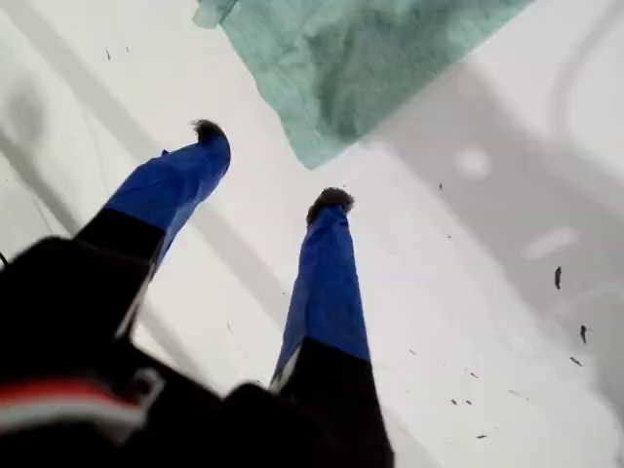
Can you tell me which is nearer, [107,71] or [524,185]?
[524,185]

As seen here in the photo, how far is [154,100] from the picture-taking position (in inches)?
11.57

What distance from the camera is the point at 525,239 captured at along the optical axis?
0.685 ft

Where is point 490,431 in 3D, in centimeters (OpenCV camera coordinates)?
(10.2, 11.1, 27.0)

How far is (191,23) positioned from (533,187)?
18.6 centimetres

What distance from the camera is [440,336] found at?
0.259m

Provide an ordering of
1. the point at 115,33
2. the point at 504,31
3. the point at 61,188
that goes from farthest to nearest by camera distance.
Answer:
the point at 61,188
the point at 115,33
the point at 504,31

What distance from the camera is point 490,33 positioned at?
0.180 metres

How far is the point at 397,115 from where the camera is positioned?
0.214 m

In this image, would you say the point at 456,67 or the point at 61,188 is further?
the point at 61,188

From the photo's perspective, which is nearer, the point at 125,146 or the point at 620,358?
the point at 620,358

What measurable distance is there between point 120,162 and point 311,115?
0.562 ft

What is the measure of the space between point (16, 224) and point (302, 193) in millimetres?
359

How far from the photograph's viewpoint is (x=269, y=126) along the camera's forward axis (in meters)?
0.255

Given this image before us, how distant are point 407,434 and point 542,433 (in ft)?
0.284

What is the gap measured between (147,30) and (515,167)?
20.8 centimetres

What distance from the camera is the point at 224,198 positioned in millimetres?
300

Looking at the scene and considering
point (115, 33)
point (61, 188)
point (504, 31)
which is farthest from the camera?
point (61, 188)

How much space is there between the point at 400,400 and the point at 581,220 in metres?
0.161

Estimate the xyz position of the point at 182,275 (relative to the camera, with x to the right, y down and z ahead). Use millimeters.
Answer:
(-96, 32, 366)

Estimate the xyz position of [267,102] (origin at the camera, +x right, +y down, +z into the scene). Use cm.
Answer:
(-2.2, -6.8, 24.9)

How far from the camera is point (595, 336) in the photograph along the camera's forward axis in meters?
0.211

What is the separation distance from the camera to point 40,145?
389 millimetres
